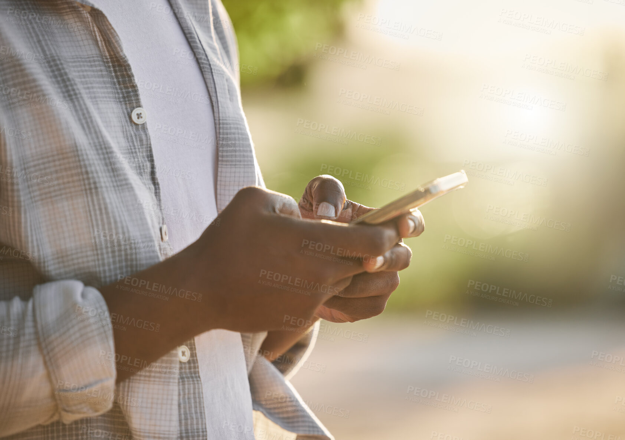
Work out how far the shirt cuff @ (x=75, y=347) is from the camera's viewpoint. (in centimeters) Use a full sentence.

The shirt cuff @ (x=75, y=347) is at a depth of 67.6 cm.

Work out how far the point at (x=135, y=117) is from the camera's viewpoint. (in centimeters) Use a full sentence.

The point at (x=135, y=117) is at a depth of 80.8 cm.

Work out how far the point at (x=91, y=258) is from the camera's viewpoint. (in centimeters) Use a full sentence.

The point at (x=91, y=258) is at a depth of 74.0 cm.

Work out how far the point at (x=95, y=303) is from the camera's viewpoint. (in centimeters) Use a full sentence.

The point at (x=95, y=303) is at a depth of 68.7 cm.

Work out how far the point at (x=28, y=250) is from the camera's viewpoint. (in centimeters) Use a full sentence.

The point at (x=28, y=250) is at a depth of 71.2 cm.

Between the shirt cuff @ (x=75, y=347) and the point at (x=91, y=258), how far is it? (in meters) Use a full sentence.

The distance of the point at (x=91, y=258) from the shirt cuff @ (x=75, y=347) is about 0.105 m.

